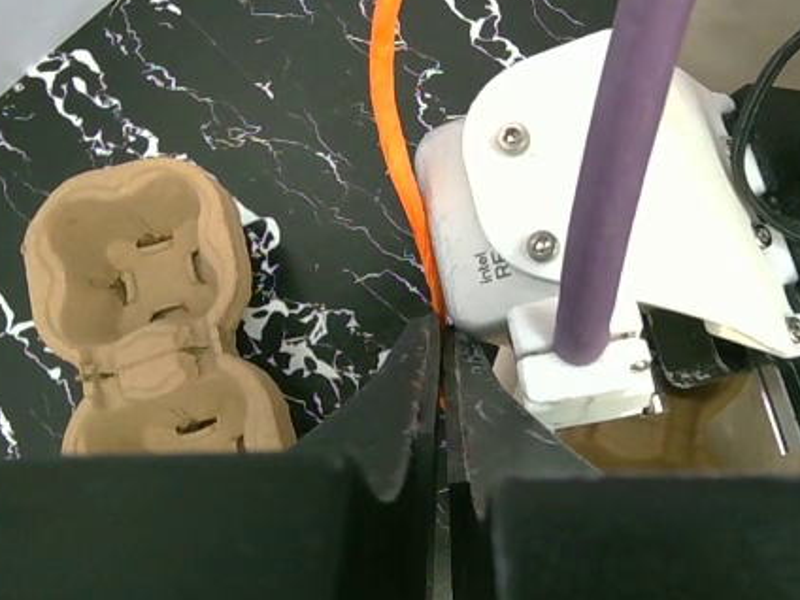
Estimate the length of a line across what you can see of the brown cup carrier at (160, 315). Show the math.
Physical size ≈ 10.1 cm
Edge pixels: (44, 341), (247, 296)
Apparent size = √((247 - 44)² + (341 - 296)²) = 208 px
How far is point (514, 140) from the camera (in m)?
0.130
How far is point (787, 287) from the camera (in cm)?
15.1
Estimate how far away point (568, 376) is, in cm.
10.5
